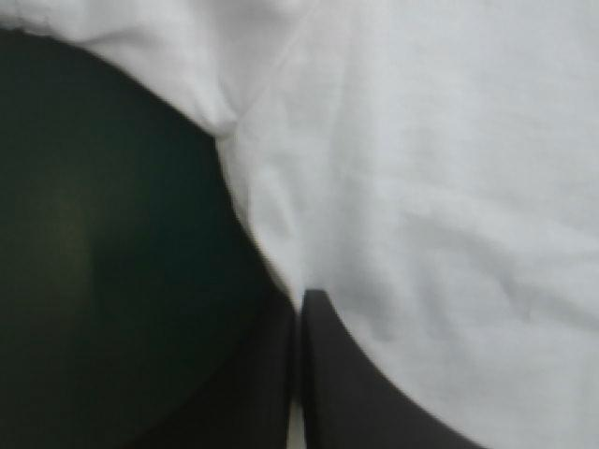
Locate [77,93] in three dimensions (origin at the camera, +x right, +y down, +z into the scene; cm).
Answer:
(-4.8, -2.4, 10.2)

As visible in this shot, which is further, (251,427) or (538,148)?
(538,148)

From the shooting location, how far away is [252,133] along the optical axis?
106 millimetres

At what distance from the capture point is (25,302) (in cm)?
11.3

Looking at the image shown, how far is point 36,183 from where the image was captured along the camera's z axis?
10.6 centimetres

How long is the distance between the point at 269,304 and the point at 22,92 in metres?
0.071

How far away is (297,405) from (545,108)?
9.5 centimetres

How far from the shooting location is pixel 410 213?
0.372 ft

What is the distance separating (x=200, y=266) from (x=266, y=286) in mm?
17

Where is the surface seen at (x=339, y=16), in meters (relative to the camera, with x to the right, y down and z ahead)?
(0.010, -0.041, 0.104)

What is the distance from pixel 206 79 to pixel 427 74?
0.169 ft

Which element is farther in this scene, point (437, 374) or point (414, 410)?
point (437, 374)

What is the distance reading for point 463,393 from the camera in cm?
12.8

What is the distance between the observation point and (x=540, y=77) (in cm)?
11.3

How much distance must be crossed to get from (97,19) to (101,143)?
0.026 metres

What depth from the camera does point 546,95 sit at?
0.375 feet

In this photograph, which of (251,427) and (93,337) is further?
(93,337)

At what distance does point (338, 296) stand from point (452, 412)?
49 millimetres

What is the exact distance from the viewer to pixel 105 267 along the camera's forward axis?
111mm

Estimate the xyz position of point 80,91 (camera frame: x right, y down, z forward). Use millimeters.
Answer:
(-47, -24, 102)

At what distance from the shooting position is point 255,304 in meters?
0.116
